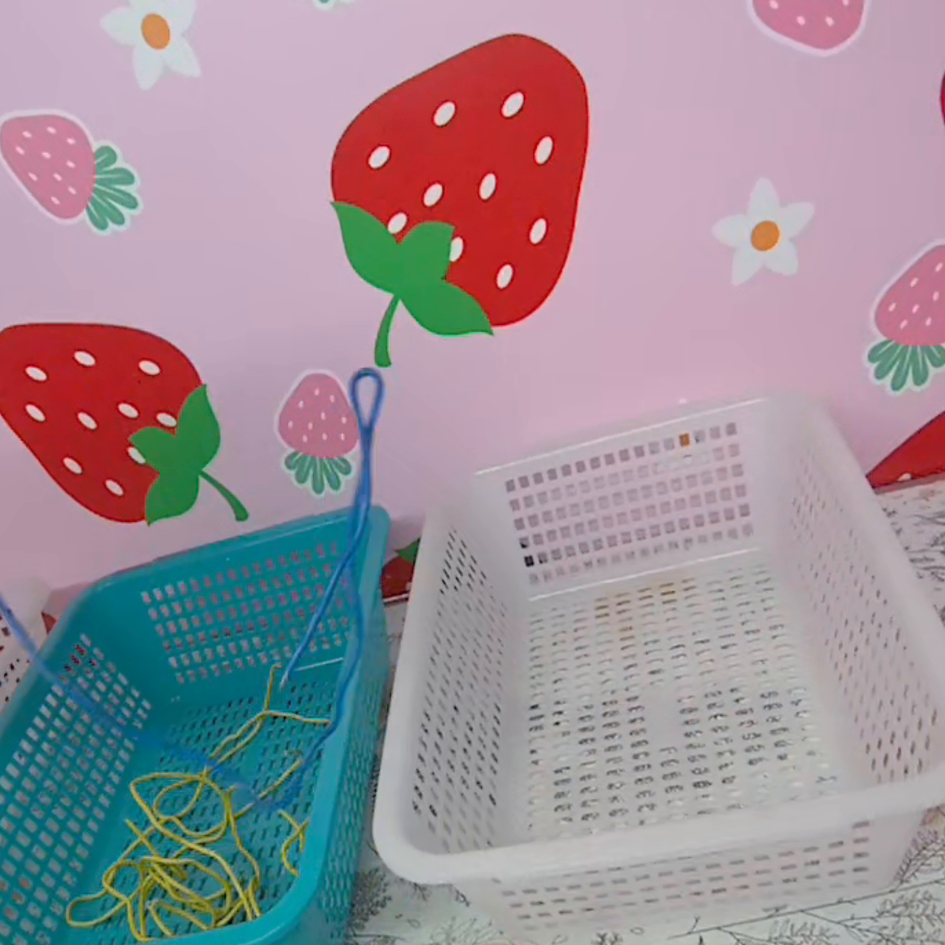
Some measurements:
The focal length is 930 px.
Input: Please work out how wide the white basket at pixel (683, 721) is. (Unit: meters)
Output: Roughly 0.264m
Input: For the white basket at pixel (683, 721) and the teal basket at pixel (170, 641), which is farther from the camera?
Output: The teal basket
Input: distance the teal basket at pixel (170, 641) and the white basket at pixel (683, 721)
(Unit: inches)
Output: Roughly 16.0in
